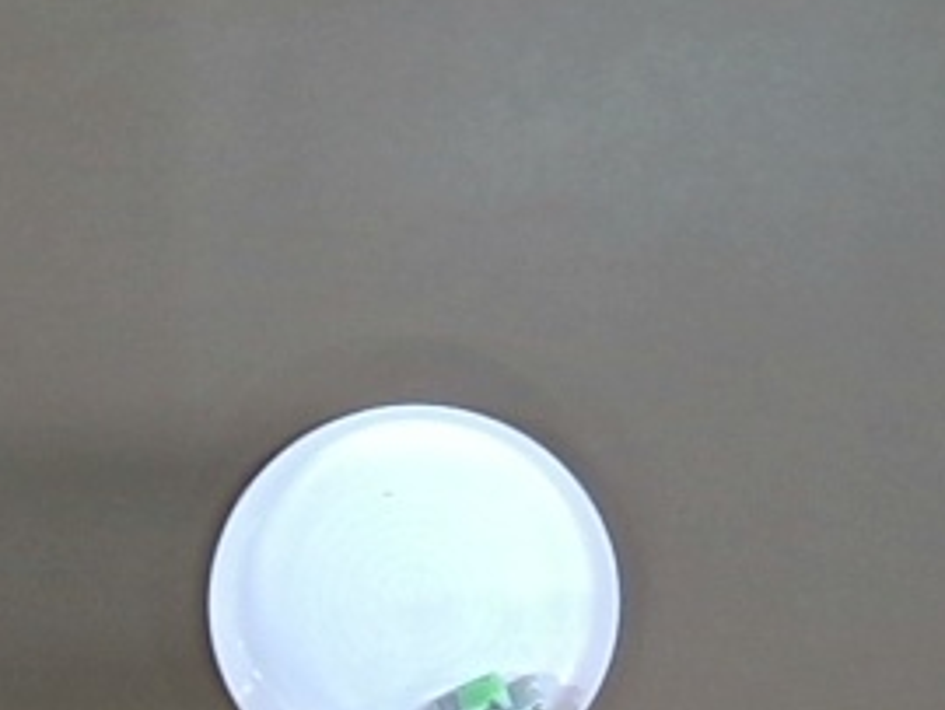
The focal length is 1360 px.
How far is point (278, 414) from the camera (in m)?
0.61
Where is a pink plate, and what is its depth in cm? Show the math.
Pixel: (379, 547)
Edge pixels: (208, 605), (621, 605)
Size in pixels = 621 - 208 = 413 px
Physical size ~ 18.8 cm
Depth = focal length * physical size / size in pixels = 1360 * 18.8 / 413 = 61.9 cm
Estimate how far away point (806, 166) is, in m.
0.59
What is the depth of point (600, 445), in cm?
61.3
